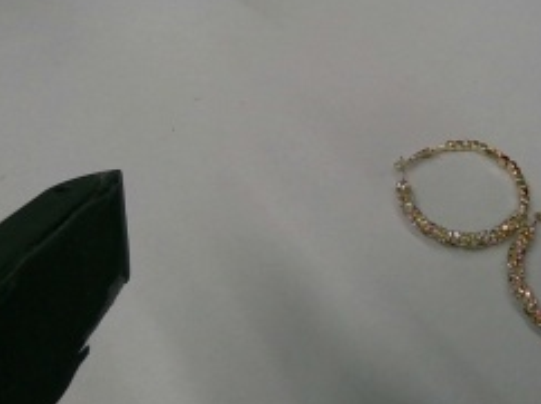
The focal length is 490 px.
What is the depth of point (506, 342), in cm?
13.3
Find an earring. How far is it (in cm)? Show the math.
Position in the image: (466, 239)
Opposite edges: (396, 195), (528, 195)
Span in pixels = 528 - 396 = 132 px
Actual span: about 4.3 cm
Depth = focal length * actual span / span in pixels = 490 * 4.3 / 132 = 16.0 cm
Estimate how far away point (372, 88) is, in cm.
20.2
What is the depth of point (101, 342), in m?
0.154
